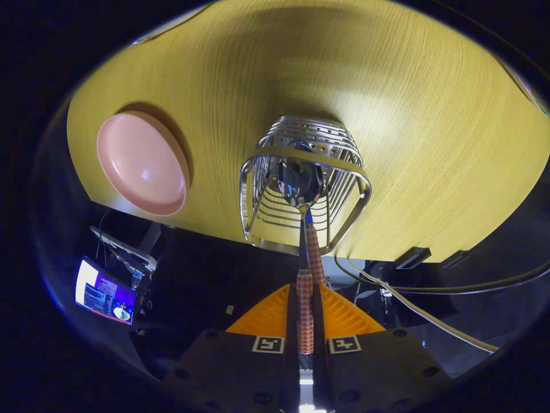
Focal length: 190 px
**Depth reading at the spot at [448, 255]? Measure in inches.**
11.3 inches

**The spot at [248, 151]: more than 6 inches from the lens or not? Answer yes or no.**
yes

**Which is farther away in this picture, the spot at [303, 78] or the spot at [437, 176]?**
the spot at [437, 176]

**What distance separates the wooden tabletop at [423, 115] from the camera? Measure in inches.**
4.5 inches

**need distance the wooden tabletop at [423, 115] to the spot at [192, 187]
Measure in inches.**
12.1 inches

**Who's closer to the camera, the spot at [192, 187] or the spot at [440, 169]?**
the spot at [440, 169]

